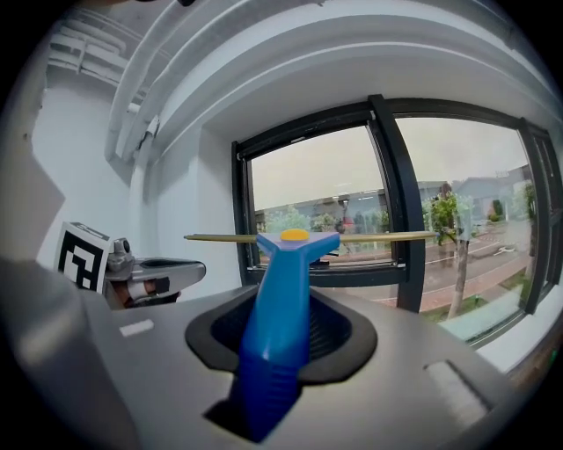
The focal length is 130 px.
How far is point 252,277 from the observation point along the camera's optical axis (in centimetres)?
76.7

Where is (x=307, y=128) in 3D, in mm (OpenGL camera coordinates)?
(123, 497, -611)

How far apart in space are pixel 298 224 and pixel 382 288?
559mm

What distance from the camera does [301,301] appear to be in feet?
0.226

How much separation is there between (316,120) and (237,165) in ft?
1.806

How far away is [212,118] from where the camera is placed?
549mm

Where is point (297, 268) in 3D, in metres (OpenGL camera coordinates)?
(0.009, -0.031, -0.088)

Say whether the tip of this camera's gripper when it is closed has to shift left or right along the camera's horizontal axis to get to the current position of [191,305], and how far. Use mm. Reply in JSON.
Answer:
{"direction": "left", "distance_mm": 46}

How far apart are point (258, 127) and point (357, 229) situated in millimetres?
820

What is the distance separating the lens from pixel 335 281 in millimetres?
591

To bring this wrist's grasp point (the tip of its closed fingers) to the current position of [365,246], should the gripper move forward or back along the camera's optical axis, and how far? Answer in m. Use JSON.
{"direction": "forward", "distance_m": 0.485}

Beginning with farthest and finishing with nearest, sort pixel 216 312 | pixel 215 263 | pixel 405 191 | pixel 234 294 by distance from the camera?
pixel 215 263, pixel 405 191, pixel 234 294, pixel 216 312

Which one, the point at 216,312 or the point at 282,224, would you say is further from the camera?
the point at 282,224

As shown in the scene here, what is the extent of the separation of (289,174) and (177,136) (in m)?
0.910

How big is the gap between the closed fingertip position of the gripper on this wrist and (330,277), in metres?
0.587

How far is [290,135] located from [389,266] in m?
0.821

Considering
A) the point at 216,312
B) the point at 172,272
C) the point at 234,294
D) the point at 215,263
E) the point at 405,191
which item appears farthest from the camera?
the point at 215,263

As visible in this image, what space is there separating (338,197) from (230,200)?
61.7 centimetres

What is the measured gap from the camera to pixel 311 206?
707 millimetres

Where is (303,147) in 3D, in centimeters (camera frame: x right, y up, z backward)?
(11.5, 44.0, -70.7)

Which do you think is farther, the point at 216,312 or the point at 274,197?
the point at 274,197

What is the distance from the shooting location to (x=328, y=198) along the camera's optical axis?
0.672m

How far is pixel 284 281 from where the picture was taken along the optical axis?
8.1 cm

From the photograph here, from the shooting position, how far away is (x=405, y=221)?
0.443 meters

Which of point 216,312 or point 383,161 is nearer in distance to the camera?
point 216,312

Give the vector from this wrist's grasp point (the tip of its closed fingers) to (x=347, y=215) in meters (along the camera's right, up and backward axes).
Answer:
(0.328, 0.089, -0.533)

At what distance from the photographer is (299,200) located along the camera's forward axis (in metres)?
0.732
